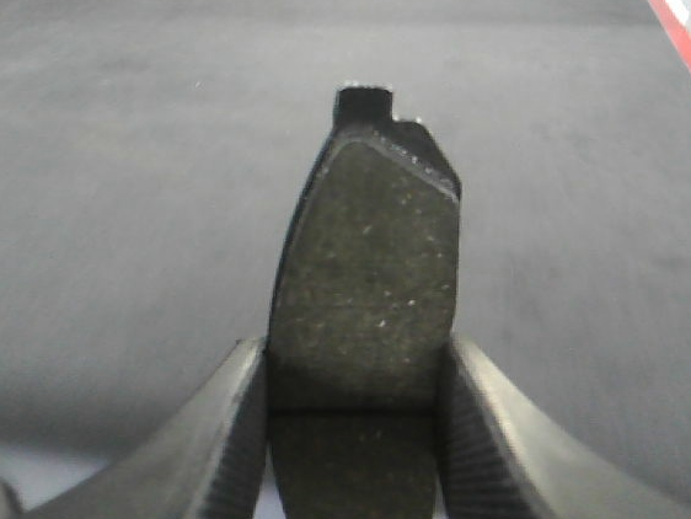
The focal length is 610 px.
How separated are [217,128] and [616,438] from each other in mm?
505

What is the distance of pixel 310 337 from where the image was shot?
11.9 cm

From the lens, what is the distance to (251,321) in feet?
1.502

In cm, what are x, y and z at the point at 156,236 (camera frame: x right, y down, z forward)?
(-16.6, -2.0, 53.9)

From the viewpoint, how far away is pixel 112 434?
0.419 meters

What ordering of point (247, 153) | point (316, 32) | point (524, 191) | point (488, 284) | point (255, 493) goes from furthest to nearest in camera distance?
point (316, 32)
point (247, 153)
point (524, 191)
point (488, 284)
point (255, 493)

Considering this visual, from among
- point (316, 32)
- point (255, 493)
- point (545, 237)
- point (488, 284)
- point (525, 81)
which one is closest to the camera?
point (255, 493)

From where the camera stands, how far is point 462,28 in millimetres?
882

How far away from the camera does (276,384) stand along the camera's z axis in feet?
0.400

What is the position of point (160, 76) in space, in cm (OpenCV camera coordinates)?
(-24.1, -23.9, 78.9)

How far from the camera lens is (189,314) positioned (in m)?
0.466

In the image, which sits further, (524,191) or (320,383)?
(524,191)

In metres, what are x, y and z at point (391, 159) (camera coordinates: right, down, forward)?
(0.009, -0.019, 0.111)

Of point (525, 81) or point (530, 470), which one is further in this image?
point (525, 81)

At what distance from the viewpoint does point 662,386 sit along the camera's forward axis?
1.304ft

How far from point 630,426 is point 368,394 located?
31.6cm

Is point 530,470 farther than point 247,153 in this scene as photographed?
No

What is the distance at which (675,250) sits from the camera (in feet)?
1.619

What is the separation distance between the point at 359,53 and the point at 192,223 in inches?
15.89

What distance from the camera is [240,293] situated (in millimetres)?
480

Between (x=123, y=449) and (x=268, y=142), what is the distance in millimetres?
376

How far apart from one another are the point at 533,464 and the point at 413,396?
44 mm

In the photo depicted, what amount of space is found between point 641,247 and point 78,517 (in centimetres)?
50.9
